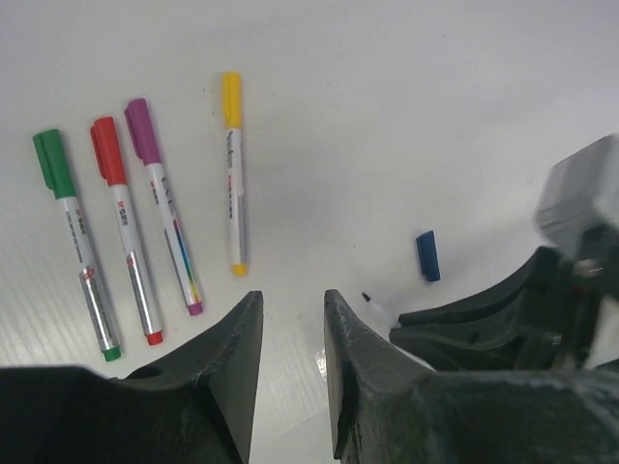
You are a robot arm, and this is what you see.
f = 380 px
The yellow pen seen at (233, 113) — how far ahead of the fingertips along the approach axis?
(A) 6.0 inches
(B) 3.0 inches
(A) 6.0 inches
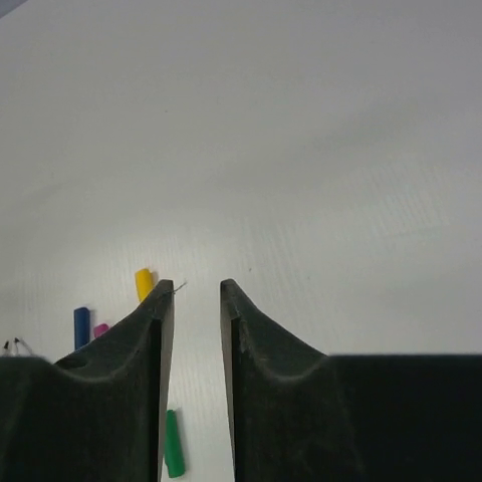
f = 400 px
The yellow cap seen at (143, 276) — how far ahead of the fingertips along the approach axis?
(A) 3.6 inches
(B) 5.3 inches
(A) 3.6 inches
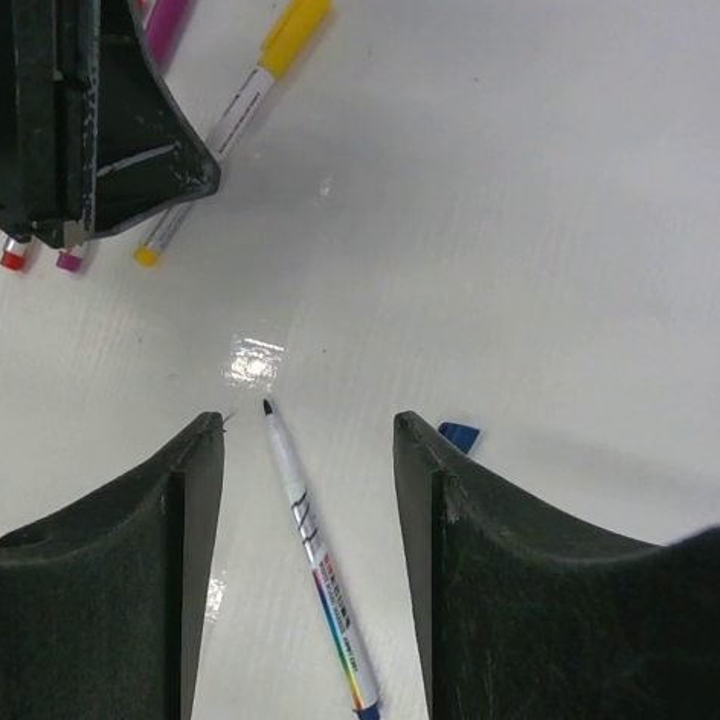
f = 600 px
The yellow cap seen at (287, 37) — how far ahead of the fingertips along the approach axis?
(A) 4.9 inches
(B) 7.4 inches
(B) 7.4 inches
